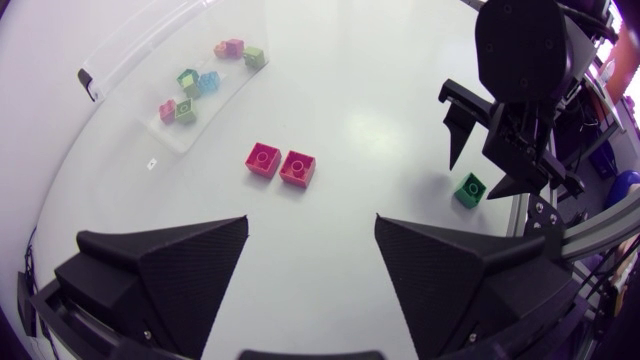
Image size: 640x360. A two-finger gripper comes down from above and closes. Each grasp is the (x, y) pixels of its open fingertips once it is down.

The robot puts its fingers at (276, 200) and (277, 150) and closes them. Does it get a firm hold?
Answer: No

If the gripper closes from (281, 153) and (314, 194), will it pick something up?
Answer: No

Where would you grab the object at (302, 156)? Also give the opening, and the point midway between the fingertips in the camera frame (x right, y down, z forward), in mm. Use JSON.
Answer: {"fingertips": [[291, 196], [307, 150]], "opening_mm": 62, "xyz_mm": [-13, 11, 267]}

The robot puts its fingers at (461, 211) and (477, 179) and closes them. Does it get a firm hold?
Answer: Yes

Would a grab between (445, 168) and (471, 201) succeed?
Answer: No

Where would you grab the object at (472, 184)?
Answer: [[452, 172], [483, 211]]

